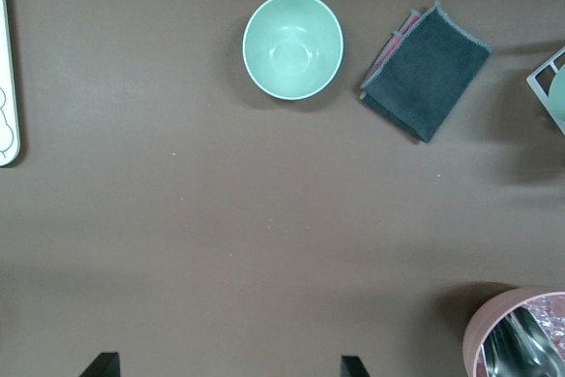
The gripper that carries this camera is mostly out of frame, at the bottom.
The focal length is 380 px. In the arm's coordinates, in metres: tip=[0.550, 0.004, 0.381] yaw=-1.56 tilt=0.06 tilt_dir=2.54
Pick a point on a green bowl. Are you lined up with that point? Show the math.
Green bowl: pixel (292, 39)
Where the gripper would land: (257, 224)
Offset right in the image ≈ 0.051 m
Offset up in the image ≈ 0.245 m
Image right, in the arm's axes = (cos(yaw), sin(yaw)) = (cos(-1.56), sin(-1.56)) = (0.011, -1.000)
Image up, in the arm's axes = (-sin(yaw), cos(yaw)) = (1.000, 0.011)
Move = offset right × image right + offset up × image up = 0.051 × (0.011, -1.000) + 0.245 × (1.000, 0.011) = (0.246, -0.048) m
Goal = tip + move = (0.550, 0.004) + (0.246, -0.048) = (0.796, -0.044) m
Distance to move = √(0.246² + (-0.048)²) = 0.251 m
Lined up (within 0.02 m)? 0.251 ≥ 0.02, so no
